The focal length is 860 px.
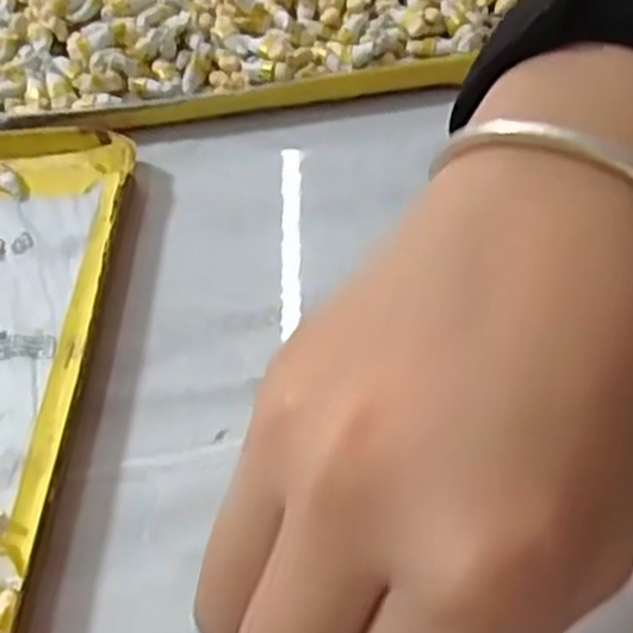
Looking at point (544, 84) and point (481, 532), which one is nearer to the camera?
point (481, 532)

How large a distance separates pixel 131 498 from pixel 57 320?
0.071m

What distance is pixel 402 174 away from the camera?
1.003 ft

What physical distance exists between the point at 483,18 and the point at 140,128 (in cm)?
13.9

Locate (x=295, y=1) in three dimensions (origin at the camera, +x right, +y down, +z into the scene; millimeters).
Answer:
(-9, -130, 357)

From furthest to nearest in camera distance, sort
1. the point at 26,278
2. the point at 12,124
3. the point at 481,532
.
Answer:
the point at 12,124, the point at 26,278, the point at 481,532

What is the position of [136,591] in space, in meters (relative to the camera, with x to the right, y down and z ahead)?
(-0.046, 0.070, 0.220)

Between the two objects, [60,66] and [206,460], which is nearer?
[206,460]

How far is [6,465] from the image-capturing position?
0.808ft

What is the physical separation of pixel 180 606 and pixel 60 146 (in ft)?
0.595

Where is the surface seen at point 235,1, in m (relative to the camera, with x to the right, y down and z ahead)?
(-0.032, -0.127, 0.351)

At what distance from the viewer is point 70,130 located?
0.319 meters

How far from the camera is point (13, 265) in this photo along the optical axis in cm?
29.4

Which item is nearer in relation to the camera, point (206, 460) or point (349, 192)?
point (206, 460)

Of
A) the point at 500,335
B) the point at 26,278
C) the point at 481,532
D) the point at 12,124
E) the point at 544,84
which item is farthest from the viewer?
the point at 12,124

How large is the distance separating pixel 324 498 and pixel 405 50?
0.246 meters

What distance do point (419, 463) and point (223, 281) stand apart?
0.176 m

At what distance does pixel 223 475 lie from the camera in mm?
239

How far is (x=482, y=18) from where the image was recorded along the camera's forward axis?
331 millimetres

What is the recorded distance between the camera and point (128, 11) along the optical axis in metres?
0.351

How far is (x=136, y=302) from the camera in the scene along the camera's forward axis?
28.1 cm

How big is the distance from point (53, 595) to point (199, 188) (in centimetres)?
14.9

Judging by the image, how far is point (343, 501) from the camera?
119mm
